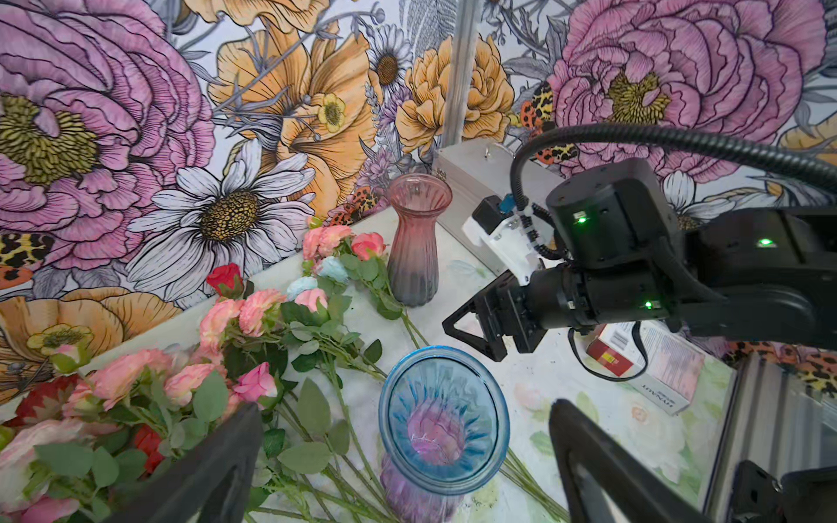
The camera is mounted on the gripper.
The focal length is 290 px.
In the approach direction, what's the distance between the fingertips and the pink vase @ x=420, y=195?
0.380 m.
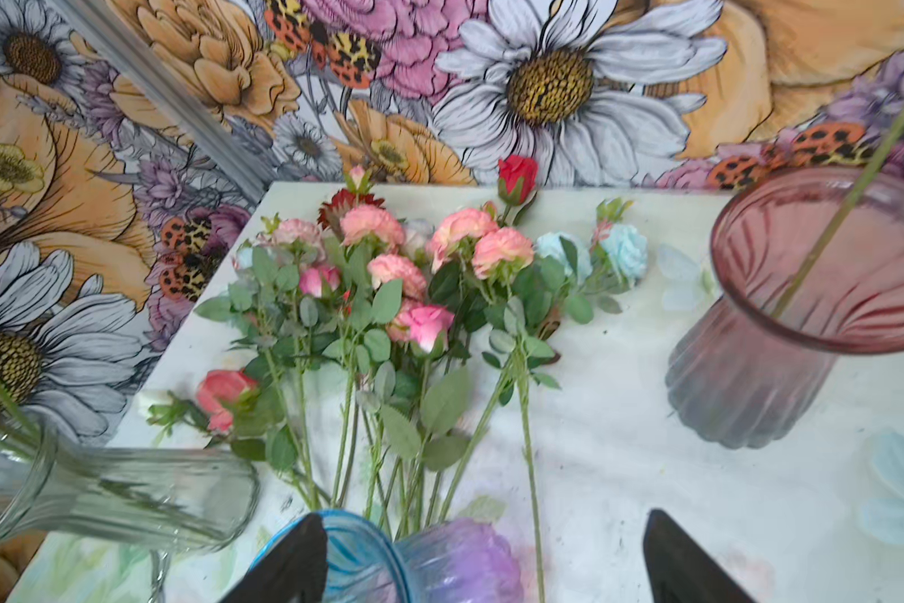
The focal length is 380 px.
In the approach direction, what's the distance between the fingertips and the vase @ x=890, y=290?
0.103 m.
